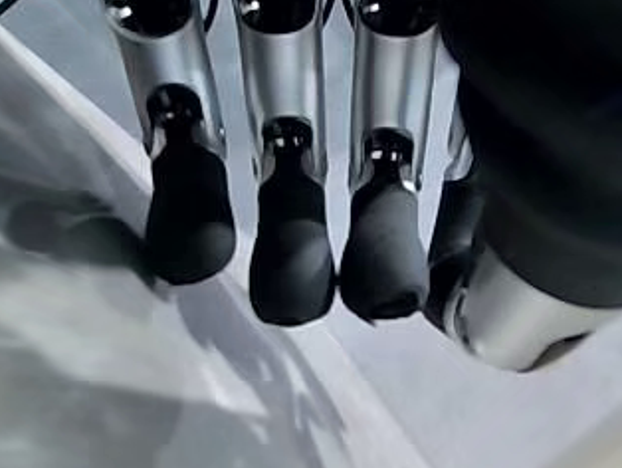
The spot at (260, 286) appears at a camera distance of 12.9 centimeters.
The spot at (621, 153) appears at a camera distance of 6.4 centimeters.
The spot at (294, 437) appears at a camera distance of 13.5 centimeters.
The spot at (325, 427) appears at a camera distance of 16.1 centimeters.
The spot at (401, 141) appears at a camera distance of 13.9 centimeters.
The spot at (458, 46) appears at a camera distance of 7.0 centimeters.
